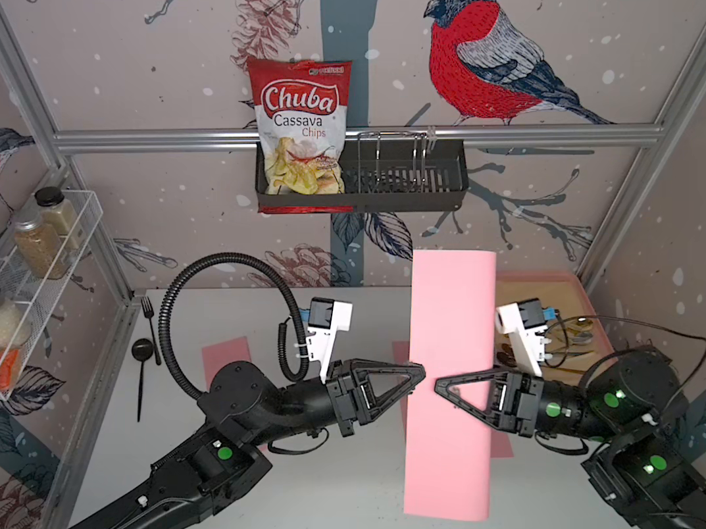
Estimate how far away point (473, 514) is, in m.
0.539
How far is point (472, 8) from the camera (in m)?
0.814
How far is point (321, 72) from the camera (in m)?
0.837
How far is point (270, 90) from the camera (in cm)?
83.0
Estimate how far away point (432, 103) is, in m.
0.945
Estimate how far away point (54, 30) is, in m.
0.815
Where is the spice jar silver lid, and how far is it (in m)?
(37, 243), 0.762 m
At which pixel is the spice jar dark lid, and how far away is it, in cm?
(58, 212), 81.6 cm
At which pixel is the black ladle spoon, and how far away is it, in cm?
(143, 349), 110.2 cm
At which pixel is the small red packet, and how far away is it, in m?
(6, 362), 0.680 m
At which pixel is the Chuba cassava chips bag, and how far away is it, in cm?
(300, 108), 83.1 cm
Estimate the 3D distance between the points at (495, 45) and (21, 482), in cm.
116.5
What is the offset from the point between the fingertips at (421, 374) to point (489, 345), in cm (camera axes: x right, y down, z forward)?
7.4, -3.2, -0.5
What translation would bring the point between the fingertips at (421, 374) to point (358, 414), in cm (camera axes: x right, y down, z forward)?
-7.1, 4.2, -1.4
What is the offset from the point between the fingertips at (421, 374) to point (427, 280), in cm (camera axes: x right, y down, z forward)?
0.7, -10.4, 0.2
